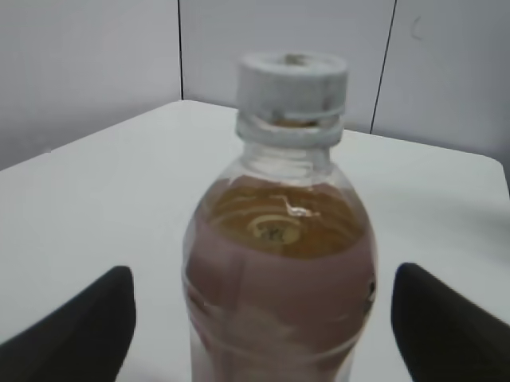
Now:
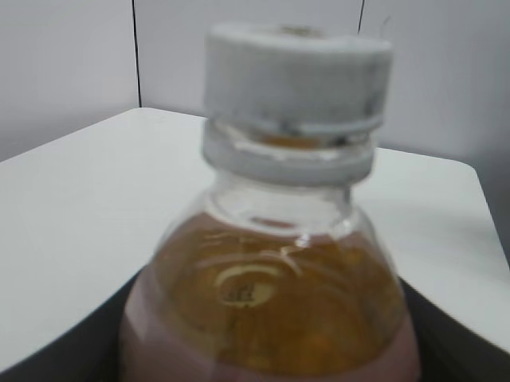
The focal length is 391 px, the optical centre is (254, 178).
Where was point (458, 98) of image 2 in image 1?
[484, 94]
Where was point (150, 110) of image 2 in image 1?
[192, 102]
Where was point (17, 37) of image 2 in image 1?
[81, 36]
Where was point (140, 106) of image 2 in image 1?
[182, 98]
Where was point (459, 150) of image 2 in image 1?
[484, 145]
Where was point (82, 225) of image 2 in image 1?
[137, 199]
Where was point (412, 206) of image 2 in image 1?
[431, 194]
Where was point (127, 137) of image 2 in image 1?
[172, 126]
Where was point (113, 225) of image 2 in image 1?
[163, 200]
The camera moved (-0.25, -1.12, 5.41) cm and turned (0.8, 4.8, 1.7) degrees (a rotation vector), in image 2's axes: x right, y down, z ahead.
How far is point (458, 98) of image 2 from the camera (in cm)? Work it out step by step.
Match in image 1: (484, 94)
Lens distortion: small
Corrected for the turn = (484, 94) rotated by (-0.8, -4.8, -1.7) degrees = (439, 97)
Disparity in x = 439 - 458 = -19 px
Pixels from centre = 439 - 254 = 185 px
Depth = (focal length * move right - pixels from centre * move ahead) / disparity = (391 * (-0.25) - 185 * 5.41) / (-19) = (-97.75 - 1000.85) / (-19) = -1098.6 / (-19) = 57.8 cm
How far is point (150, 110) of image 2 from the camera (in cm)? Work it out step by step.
Match in image 1: (192, 102)
Lens distortion: small
Corrected for the turn = (192, 102) rotated by (-0.8, -4.8, -1.7) degrees = (156, 109)
Disparity in x = 156 - 150 = 6 px, too small to triangulate
Depth by eye ~ 74.6 cm
